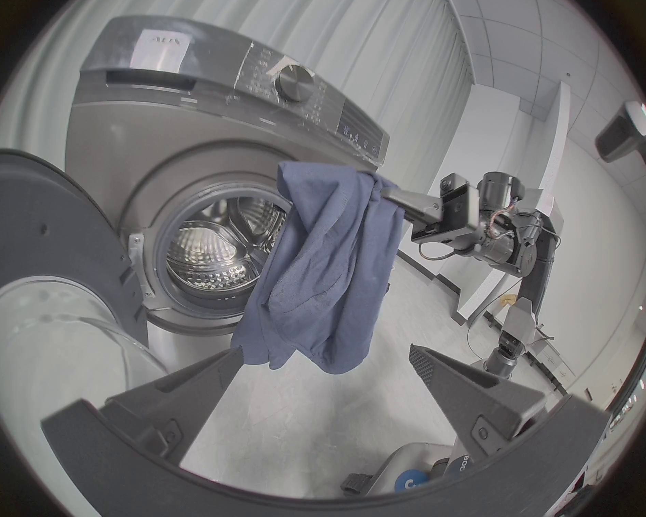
So how far away from us is the open drum at 205,254 in this picture (centimeters)? Tell me briefly. It's roughly 55 centimeters from the lens.
Figure out whether the spot at 393,157 or the spot at 465,263 is nearer the camera. Tell me briefly. The spot at 393,157 is closer to the camera.
What's the depth to the spot at 368,167 (centimeters)? Tell me briefly. The depth is 40 centimeters.
Does the spot at 438,333 lie farther from the camera than the spot at 427,152? nope
Please report the distance between the lens and the spot at 426,146. In centimeters, please. Tell me briefly. That's 150 centimeters.
What's the straight distance from the open drum at 205,254 over to the spot at 438,333 (centimeters)? Tell me briefly. I'd say 165 centimeters.
the depth at the spot at 404,184 (centimeters)? Tell me briefly. Estimated at 165 centimeters.
